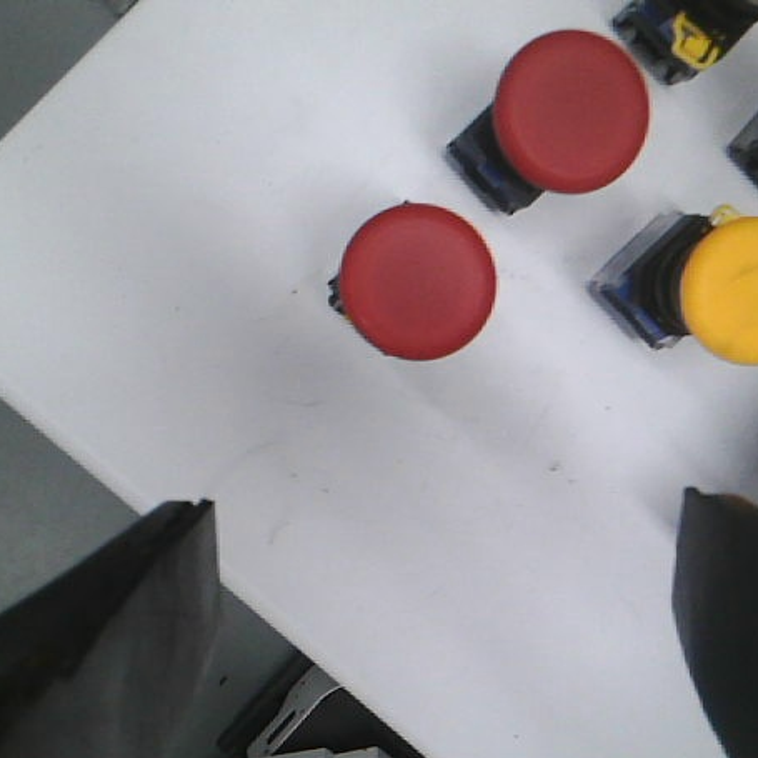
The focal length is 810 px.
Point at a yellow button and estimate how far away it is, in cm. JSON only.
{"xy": [752, 284], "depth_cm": 20.6}
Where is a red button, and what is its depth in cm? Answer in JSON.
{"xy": [418, 265], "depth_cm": 19.3}
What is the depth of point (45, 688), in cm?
6.9
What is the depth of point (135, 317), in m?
0.258
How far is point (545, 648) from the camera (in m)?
0.292
